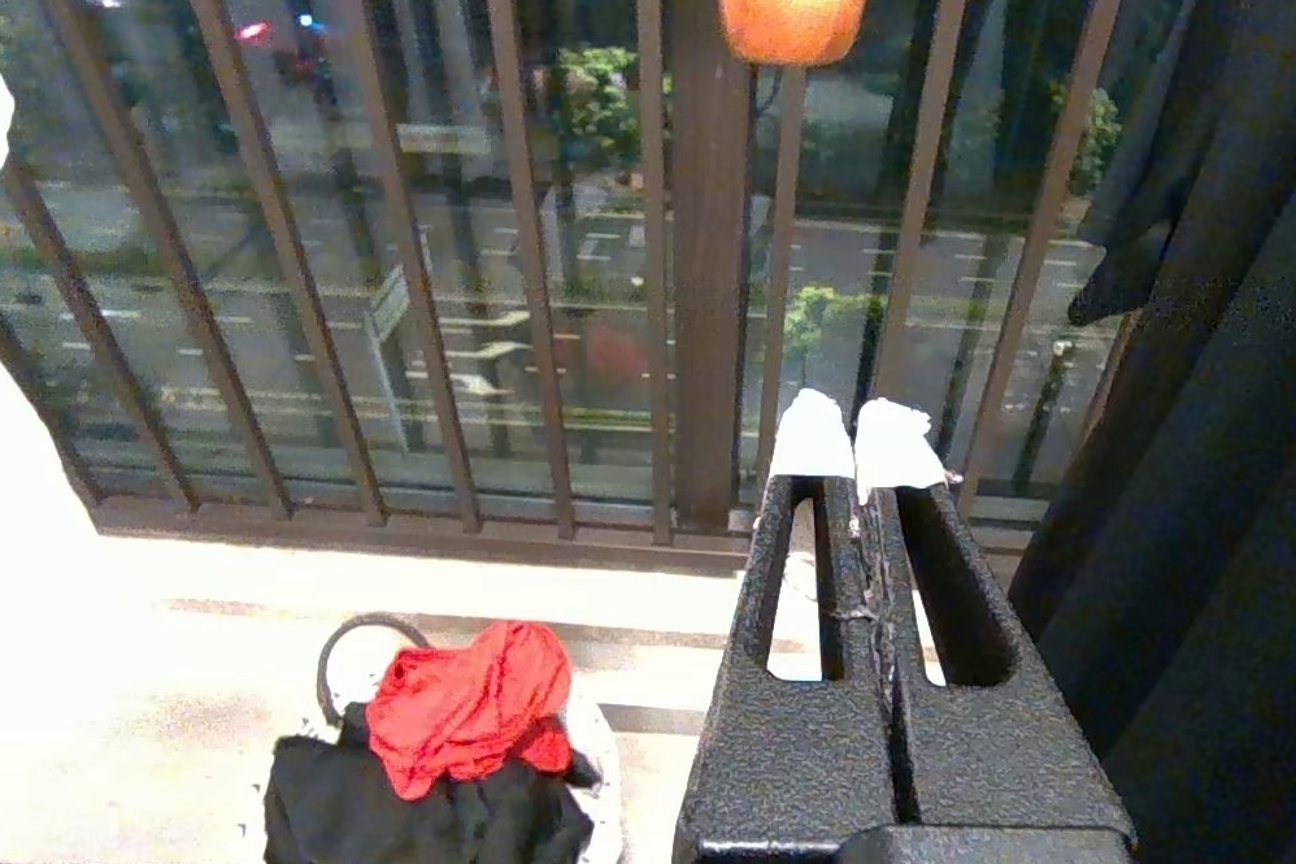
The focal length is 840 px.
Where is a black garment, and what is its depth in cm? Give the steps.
Position in the image: (470, 845)
Edges: (264, 802), (577, 807)
Span in the image = √((577 − 264)² + (807 − 802)²) = 313 px
Real span ≈ 31.3 cm
Distance = focal length × real span / span in the image = 840 × 31.3 / 313 = 84.0 cm
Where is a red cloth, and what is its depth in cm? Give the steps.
Position in the image: (465, 704)
Edges: (368, 727), (568, 689)
Span in the image = √((568 − 368)² + (727 − 689)²) = 204 px
Real span ≈ 20.5 cm
Distance = focal length × real span / span in the image = 840 × 20.5 / 204 = 84.4 cm
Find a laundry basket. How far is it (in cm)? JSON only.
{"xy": [366, 639], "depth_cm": 96.3}
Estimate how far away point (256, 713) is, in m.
1.27
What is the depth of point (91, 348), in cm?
103.9
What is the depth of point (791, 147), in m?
0.81
